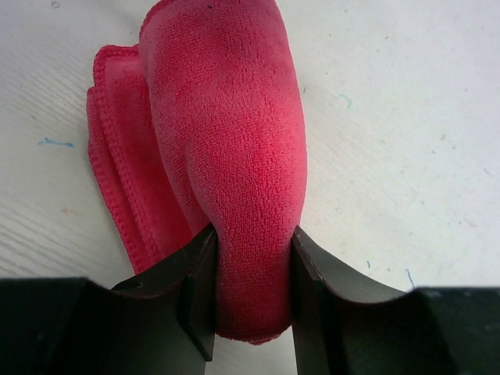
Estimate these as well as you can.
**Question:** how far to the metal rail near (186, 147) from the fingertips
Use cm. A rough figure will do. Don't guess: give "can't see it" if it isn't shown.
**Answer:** can't see it

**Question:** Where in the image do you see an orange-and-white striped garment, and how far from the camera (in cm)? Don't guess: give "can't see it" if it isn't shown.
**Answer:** can't see it

**Question:** Locate the red-pink towel with one point. Don't guess: give "can't see it" if it isn't shown.
**Answer:** (226, 133)

